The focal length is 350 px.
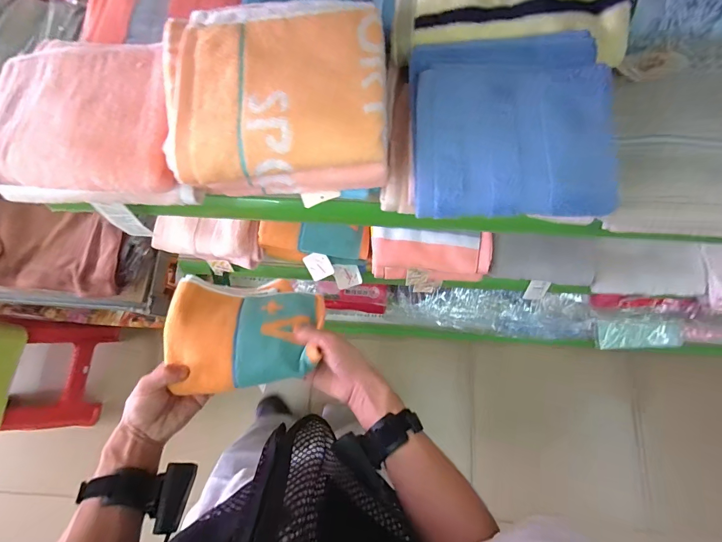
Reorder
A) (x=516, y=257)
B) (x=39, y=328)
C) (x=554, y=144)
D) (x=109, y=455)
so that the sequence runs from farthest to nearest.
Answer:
(x=39, y=328), (x=516, y=257), (x=109, y=455), (x=554, y=144)

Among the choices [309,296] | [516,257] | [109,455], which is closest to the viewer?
[109,455]

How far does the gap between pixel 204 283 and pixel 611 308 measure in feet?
3.03

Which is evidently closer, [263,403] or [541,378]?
[263,403]

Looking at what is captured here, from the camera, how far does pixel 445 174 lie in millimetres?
318

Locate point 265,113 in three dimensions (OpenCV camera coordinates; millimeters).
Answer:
(-80, -131, 296)

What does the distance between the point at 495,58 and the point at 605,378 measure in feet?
5.20

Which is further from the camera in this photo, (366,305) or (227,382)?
(366,305)

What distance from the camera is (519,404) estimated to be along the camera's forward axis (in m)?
2.00

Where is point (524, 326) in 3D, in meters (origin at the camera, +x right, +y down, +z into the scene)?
(0.427, 0.144, 0.927)

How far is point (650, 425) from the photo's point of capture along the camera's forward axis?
1.23 m

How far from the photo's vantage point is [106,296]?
0.62 meters

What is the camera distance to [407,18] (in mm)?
360

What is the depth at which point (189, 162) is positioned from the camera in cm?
29.9

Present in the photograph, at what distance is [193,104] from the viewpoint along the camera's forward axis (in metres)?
0.31

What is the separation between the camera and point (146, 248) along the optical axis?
2.188ft

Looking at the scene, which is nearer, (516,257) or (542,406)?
(516,257)

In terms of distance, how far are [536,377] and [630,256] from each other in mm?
1507

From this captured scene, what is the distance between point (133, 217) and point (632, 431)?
1.67 m

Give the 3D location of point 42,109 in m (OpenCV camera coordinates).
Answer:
(-0.297, -0.150, 0.331)

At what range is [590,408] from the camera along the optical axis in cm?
156.7

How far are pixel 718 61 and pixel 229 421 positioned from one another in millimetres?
1369

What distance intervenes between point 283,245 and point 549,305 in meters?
0.66
